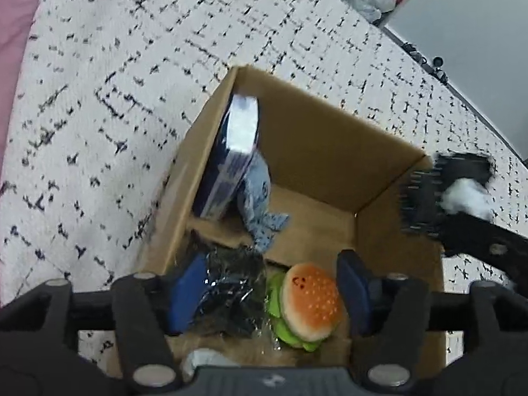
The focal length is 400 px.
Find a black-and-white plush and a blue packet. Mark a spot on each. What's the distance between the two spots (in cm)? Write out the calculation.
Black-and-white plush: pixel (472, 199), depth ≈ 17.9 cm
Blue packet: pixel (232, 158), depth ≈ 22.2 cm
Offset across the image ≈ 12.2 cm
Depth offset = 22.2 - 17.9 = 4.3 cm
Total distance = sqrt(offset across the image^2 + depth offset^2) = sqrt(12.2^2 + 4.3^2) = 12.9 cm
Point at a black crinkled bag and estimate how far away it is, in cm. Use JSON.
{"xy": [228, 289], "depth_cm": 21.5}
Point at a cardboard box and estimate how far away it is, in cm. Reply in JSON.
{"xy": [332, 149], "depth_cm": 27.6}
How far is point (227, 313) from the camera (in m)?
0.214
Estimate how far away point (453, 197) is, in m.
0.182
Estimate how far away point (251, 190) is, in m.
0.243
